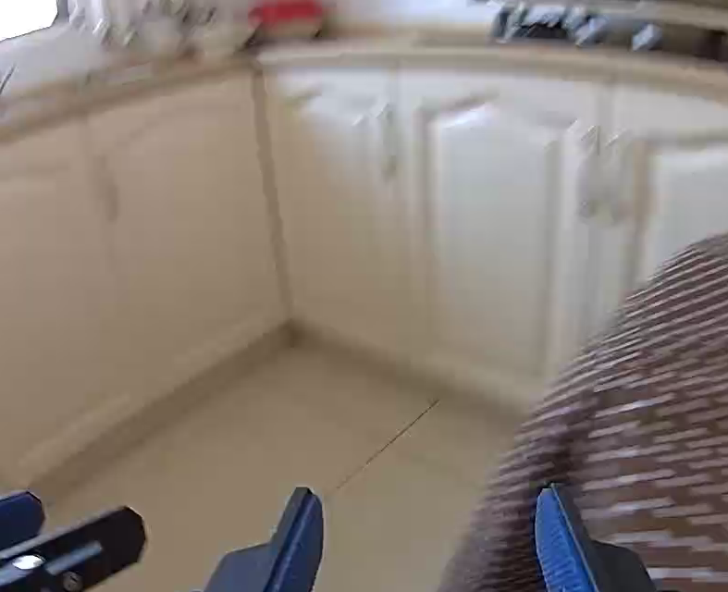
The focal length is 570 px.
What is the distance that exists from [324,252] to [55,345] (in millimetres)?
647

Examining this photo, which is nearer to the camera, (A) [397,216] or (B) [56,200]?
(B) [56,200]

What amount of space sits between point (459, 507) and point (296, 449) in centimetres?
39.0

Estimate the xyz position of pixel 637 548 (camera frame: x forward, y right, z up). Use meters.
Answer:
(0.133, 0.074, -0.069)

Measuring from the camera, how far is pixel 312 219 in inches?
52.23

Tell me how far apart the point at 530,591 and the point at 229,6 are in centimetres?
190.9

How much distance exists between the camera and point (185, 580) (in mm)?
913

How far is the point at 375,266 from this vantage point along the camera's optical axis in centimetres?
125.0

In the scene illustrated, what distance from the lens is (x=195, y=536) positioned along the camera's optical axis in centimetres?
100.7

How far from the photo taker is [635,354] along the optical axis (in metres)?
0.215

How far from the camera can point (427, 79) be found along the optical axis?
3.149ft

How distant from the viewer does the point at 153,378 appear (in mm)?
1253

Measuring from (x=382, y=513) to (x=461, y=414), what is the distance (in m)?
0.335

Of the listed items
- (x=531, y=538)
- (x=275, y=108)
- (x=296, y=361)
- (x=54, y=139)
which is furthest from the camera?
(x=296, y=361)

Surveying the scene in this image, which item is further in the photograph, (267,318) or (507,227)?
(267,318)

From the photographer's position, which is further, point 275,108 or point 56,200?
point 275,108

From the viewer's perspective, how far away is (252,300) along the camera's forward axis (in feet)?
4.707

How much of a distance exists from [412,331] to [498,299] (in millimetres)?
259

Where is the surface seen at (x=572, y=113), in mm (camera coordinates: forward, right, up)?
(808, 311, 288)

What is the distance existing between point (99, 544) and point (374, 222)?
1.093 m

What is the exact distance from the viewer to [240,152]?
128.7 cm

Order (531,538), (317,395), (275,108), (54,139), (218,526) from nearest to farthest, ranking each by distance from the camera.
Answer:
1. (531,538)
2. (54,139)
3. (218,526)
4. (275,108)
5. (317,395)

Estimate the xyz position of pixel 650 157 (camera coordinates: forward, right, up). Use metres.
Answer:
(0.749, 0.413, 0.213)
